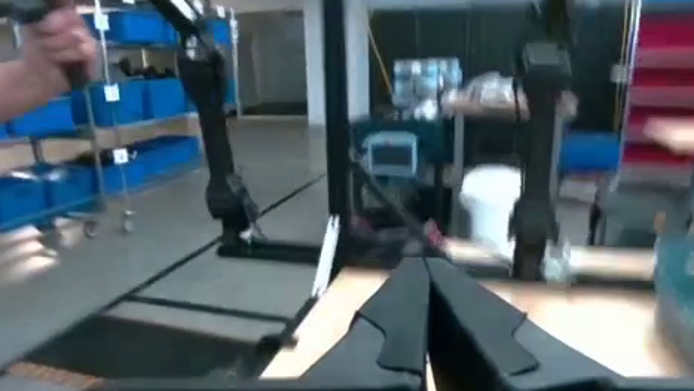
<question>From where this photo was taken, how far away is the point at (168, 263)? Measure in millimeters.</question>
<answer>It's 3057 mm away.</answer>
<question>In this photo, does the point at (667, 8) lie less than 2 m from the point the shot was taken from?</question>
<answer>no</answer>
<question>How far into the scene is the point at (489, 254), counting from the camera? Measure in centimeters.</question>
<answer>100.8 cm from the camera.</answer>
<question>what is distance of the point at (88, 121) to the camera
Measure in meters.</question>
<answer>Maybe 3.330 m.</answer>
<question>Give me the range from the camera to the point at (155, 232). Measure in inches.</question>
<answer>The depth is 141.7 in.</answer>
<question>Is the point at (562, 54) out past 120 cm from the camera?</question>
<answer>no</answer>
